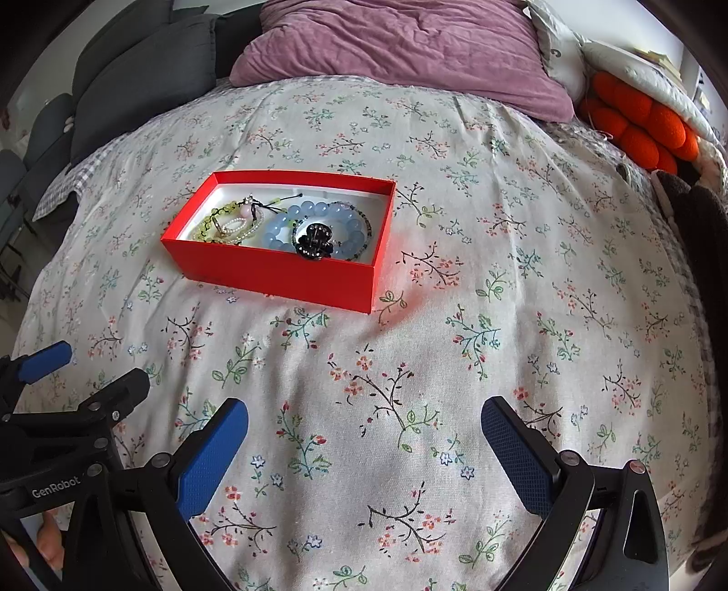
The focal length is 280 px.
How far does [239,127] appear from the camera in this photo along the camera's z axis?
32.0 centimetres

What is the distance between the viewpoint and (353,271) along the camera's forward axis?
0.172 m

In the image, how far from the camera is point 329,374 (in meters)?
0.187

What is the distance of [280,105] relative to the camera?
33.1cm

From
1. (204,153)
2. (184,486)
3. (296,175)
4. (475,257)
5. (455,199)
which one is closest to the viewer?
(184,486)

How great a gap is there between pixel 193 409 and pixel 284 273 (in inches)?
4.82

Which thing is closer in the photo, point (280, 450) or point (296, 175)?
point (280, 450)

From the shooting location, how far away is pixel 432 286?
8.76 inches

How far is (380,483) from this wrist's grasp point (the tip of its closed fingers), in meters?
0.066

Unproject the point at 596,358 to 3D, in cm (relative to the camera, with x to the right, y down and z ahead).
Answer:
(20.3, 3.4, 18.3)

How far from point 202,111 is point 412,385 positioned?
590mm

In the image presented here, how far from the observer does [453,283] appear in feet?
0.732

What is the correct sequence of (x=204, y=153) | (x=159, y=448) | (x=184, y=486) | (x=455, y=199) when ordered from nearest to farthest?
(x=184, y=486) < (x=159, y=448) < (x=455, y=199) < (x=204, y=153)

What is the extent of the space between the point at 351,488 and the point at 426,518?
5.0 cm

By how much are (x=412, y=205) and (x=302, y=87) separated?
0.348 metres

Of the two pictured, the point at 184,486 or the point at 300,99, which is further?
the point at 300,99

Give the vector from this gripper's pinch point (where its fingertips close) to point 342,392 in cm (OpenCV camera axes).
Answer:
(-1.6, 1.1, 5.0)

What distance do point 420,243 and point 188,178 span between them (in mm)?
322

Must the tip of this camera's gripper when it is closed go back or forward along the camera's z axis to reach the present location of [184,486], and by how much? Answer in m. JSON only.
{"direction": "back", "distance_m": 0.078}

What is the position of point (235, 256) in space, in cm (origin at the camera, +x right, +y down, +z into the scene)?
(-9.2, -4.5, 18.1)

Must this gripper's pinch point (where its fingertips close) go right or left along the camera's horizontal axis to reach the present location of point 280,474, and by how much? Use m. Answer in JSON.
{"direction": "left", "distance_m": 0.055}

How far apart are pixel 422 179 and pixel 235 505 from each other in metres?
0.346

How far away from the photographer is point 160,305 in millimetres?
211

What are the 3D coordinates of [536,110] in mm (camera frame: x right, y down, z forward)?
(393, -480, 415)

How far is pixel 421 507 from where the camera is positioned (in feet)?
0.460

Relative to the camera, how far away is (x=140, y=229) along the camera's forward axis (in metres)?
0.257

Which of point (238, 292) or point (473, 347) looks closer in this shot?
point (473, 347)
